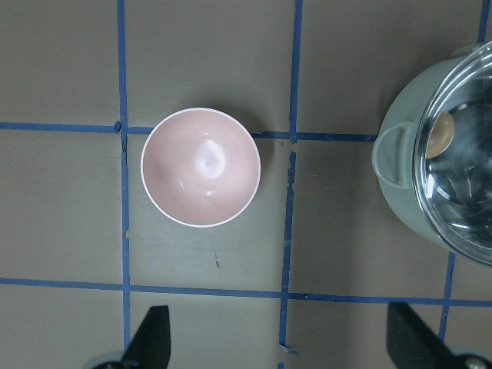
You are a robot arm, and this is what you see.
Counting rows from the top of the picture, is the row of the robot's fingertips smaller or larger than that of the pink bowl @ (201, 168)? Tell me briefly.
The row number is larger for the robot's fingertips.
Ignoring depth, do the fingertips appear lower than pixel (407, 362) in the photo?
No.
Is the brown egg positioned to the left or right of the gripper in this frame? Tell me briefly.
Easy: right.
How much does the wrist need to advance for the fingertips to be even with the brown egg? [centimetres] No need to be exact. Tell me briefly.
Roughly 27 cm ahead of the tips.
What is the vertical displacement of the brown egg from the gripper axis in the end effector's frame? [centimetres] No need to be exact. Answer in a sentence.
I'd say 9 cm up.
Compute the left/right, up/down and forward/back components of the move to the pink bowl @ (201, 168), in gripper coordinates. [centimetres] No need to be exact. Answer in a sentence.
Go 8 cm left, 4 cm up and 35 cm forward.
